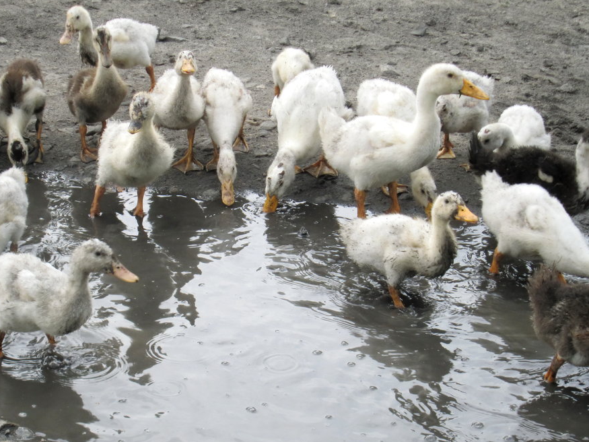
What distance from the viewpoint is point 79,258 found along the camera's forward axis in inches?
198

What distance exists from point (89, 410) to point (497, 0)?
918cm

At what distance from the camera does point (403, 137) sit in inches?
279

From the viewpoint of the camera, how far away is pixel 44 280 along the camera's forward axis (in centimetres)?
518

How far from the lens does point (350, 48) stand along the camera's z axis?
1048 centimetres

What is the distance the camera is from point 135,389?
5.08m

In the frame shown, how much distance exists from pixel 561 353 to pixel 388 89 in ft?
12.4

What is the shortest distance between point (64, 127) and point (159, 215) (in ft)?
7.02

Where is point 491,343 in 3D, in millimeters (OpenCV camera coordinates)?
(1386, 859, 5801)

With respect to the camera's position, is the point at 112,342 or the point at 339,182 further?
the point at 339,182

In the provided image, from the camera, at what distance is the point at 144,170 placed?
23.5ft

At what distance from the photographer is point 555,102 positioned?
30.4ft

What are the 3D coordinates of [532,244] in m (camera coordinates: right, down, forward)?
(1.84, 0.18, 6.36)

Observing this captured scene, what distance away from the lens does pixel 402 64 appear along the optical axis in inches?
393

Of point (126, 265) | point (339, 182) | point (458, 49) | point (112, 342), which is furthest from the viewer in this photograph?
point (458, 49)

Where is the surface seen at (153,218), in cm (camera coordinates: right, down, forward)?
(-131, -2, 752)

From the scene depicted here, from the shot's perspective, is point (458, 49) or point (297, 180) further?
point (458, 49)

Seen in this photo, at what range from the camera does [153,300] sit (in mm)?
6214

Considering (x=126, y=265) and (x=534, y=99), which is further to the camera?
(x=534, y=99)

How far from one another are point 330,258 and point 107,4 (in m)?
6.38

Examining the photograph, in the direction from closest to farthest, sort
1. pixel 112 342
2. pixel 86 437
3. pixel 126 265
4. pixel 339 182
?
pixel 86 437, pixel 112 342, pixel 126 265, pixel 339 182

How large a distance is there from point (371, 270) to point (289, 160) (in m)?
1.48

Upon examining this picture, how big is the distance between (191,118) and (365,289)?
2.75m
